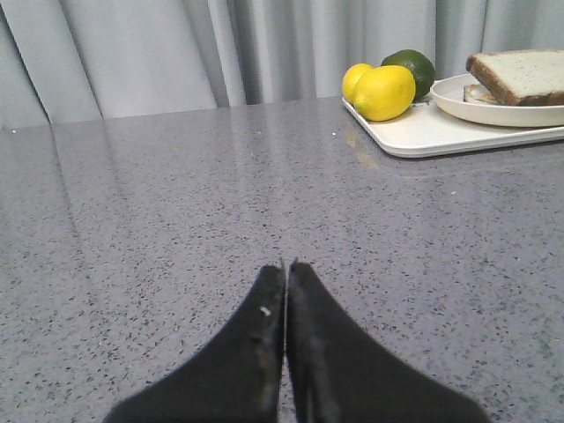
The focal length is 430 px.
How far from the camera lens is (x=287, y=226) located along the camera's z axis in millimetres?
318

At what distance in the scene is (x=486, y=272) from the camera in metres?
0.246

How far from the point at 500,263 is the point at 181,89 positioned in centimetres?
53.7

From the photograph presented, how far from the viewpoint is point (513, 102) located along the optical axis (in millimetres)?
419

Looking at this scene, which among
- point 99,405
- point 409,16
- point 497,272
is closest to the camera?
point 99,405

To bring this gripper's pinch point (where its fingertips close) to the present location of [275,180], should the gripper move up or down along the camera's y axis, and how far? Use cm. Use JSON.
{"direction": "up", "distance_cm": 4.5}

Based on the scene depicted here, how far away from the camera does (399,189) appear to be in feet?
1.157

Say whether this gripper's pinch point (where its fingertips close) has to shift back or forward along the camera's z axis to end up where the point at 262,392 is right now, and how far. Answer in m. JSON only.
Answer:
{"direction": "back", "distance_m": 0.059}

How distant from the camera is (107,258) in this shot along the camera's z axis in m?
0.305

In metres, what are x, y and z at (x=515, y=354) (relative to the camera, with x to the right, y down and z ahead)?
(0.102, 0.071, 0.193)

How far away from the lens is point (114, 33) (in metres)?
0.631

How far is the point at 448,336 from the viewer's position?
0.207 meters

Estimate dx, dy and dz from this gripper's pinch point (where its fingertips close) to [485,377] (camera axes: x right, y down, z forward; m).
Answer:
(0.085, 0.044, 0.068)

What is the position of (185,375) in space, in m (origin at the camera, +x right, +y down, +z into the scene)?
(-0.014, 0.026, 0.063)

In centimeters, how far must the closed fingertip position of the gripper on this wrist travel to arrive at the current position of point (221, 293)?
14.6

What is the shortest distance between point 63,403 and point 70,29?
1.922 ft

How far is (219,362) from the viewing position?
0.221 ft

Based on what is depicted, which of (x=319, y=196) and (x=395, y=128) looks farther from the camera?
(x=395, y=128)

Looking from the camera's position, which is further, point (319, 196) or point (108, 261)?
point (319, 196)

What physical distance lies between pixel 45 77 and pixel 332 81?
1.405 ft

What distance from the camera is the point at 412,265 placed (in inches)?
10.20

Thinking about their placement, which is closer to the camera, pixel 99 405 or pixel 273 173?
pixel 99 405

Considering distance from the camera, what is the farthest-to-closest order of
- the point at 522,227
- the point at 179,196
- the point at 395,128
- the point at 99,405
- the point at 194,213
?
the point at 395,128, the point at 179,196, the point at 194,213, the point at 522,227, the point at 99,405

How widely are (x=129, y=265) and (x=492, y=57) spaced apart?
42.9 centimetres

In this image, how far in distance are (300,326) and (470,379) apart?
0.137 metres

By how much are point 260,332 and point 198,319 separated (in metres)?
0.170

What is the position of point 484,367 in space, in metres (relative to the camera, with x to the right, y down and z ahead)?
(0.087, 0.075, 0.189)
